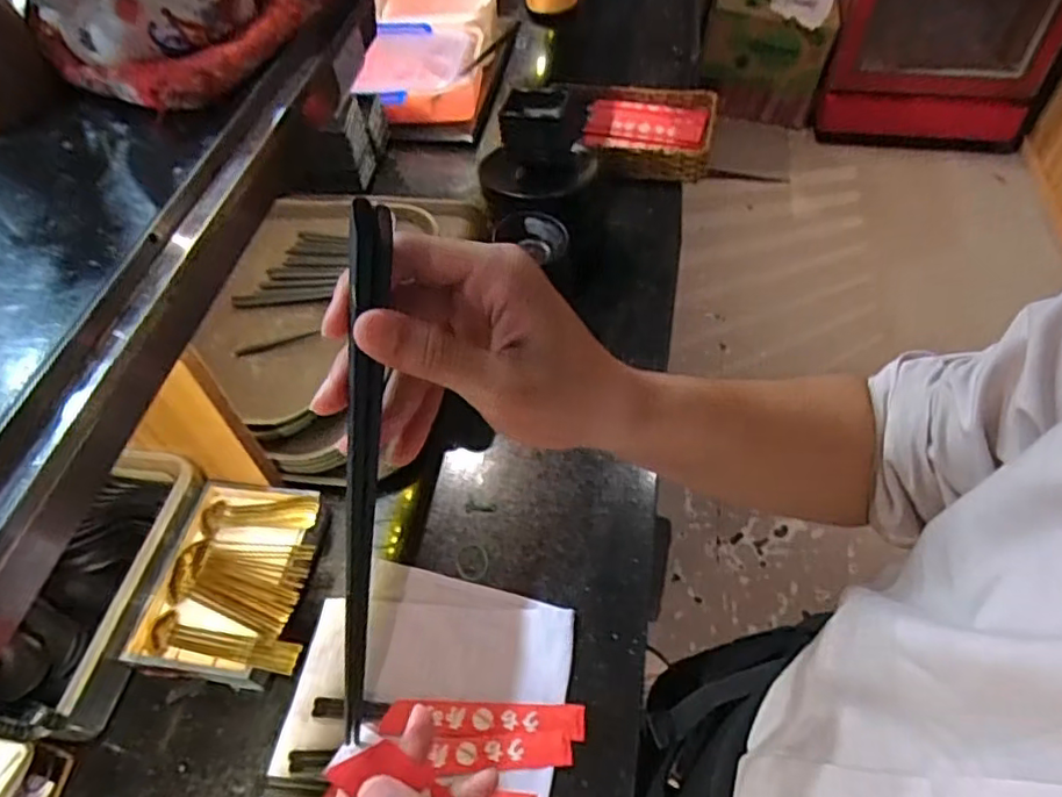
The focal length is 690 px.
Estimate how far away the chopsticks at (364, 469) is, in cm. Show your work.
Edges: (371, 202), (357, 739)
True span ≈ 21.0 cm
Span in pixels = √((371 - 357)² + (739 - 202)²) = 537 px
Depth = focal length · true span / span in pixels = 690 · 21.0 / 537 = 27.0 cm
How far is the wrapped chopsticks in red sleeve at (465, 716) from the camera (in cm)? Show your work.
Edges: (313, 716), (585, 723)
True span ≈ 22.0 cm
Span in pixels = √((585 - 313)² + (723 - 716)²) = 272 px
Depth = focal length · true span / span in pixels = 690 · 22.0 / 272 = 55.8 cm
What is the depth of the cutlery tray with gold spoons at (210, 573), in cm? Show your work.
Edges: (248, 487), (207, 680)
True span ≈ 17.9 cm
Span in pixels = √((248 - 207)² + (680 - 487)²) = 197 px
Depth = focal length · true span / span in pixels = 690 · 17.9 / 197 = 62.7 cm
